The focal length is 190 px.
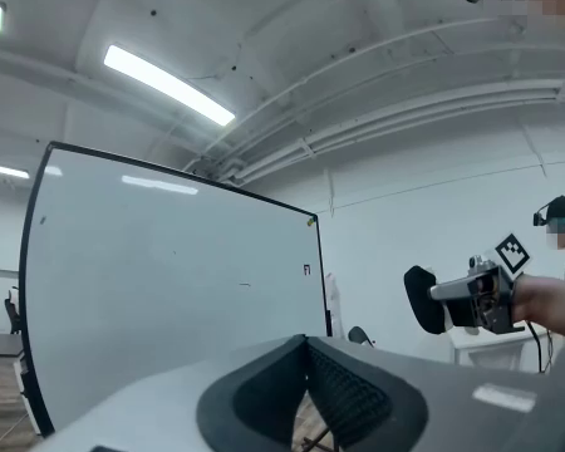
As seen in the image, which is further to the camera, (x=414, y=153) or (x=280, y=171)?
(x=280, y=171)

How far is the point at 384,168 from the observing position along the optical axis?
82.10 inches

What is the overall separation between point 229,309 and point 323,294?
600 millimetres

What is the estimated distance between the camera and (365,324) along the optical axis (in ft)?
5.867

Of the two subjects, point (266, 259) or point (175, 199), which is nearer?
point (175, 199)

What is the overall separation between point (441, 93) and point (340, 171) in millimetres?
1494

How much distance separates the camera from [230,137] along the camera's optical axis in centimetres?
305.8

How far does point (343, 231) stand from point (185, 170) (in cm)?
256.4

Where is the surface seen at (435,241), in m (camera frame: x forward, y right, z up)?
(1.562, 1.528, -0.133)

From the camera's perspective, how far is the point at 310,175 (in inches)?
109.56

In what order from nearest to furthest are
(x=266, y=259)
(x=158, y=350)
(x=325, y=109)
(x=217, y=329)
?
(x=158, y=350)
(x=217, y=329)
(x=266, y=259)
(x=325, y=109)

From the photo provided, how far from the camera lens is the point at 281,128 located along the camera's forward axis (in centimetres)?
268.6

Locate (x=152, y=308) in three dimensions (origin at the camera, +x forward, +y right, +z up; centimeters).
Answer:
(45.1, -36.8, -22.1)

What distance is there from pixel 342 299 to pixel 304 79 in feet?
7.712

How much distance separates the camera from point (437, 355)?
1229 millimetres

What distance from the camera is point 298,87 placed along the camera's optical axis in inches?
88.41

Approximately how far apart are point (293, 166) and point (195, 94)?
72.92 inches

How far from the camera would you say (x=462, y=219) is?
142.7 cm

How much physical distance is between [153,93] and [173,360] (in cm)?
306.7

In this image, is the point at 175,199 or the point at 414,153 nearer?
the point at 175,199

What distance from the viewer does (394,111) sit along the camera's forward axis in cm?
152.4

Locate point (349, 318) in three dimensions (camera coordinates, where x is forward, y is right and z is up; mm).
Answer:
(1933, 762, -1057)

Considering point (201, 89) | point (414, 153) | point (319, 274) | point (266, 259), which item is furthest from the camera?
point (414, 153)
